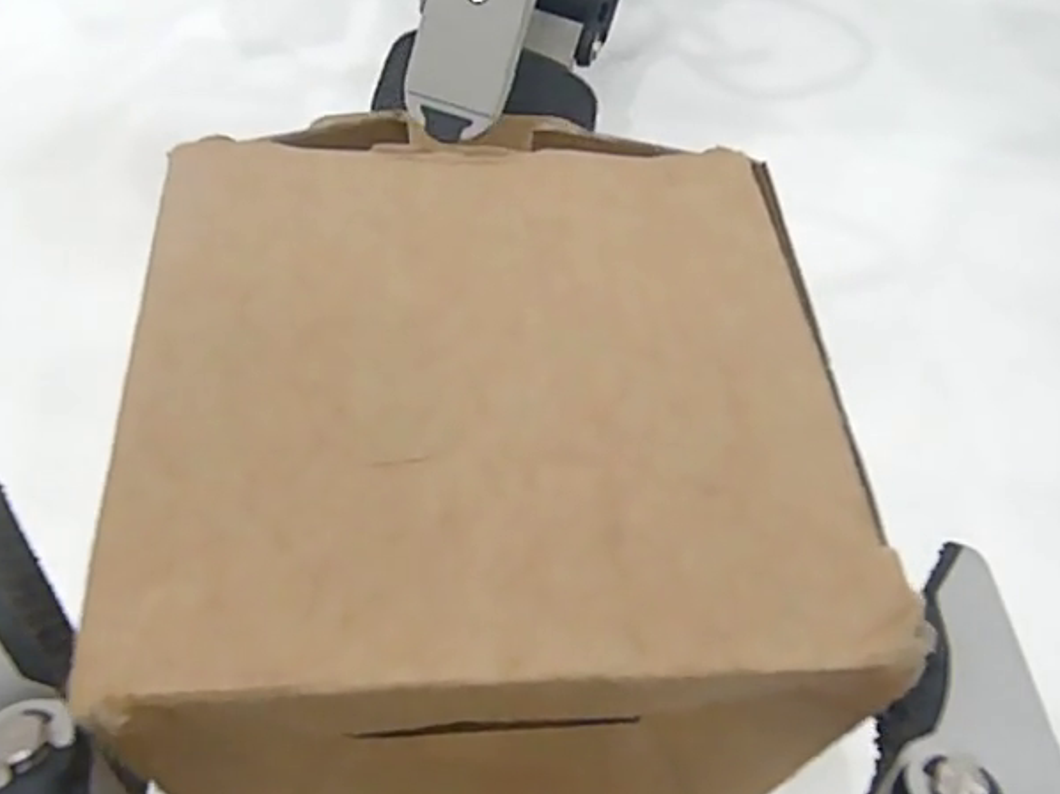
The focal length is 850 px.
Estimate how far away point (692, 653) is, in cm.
7.9
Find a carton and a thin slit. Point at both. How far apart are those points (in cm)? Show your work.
Carton: at (481, 451), depth ≈ 9.2 cm
Thin slit: at (498, 727), depth ≈ 8.5 cm
Offset in the image plane ≈ 2.8 cm
Depth offset = 9.2 − 8.5 = 0.7 cm
Distance = √(offset in the image plane² + depth offset²) = √(2.8² + 0.7²) = 2.9 cm
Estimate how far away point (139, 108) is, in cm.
24.5
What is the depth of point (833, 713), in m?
0.089
